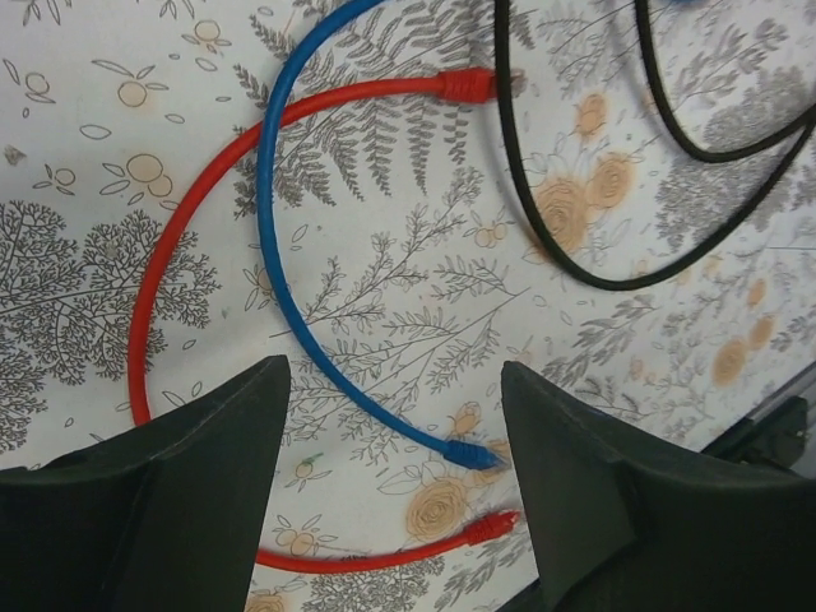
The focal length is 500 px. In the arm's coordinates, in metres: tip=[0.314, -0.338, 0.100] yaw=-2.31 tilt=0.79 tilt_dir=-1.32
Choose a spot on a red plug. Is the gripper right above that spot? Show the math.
Red plug: at (497, 523)
Going straight down, the gripper lands at: (308, 314)
Gap right in the image ≈ 0.108 m
Gap up in the image ≈ -0.139 m
Image right, in the arm's axes = (cos(yaw), sin(yaw)) = (cos(-2.31), sin(-2.31)) = (-0.674, -0.739)
Image up, in the arm's axes = (-sin(yaw), cos(yaw)) = (0.739, -0.674)
Move = gap right × image right + gap up × image up = 0.108 × (-0.674, -0.739) + (-0.139) × (0.739, -0.674) = (-0.176, 0.014) m
New position = tip + move = (0.314, -0.338) + (-0.176, 0.014) = (0.138, -0.324) m
Length of the move = √((-0.176)² + 0.014²) = 0.177 m
Lined up (within 0.02 m)? 0.177 ≥ 0.02, so no
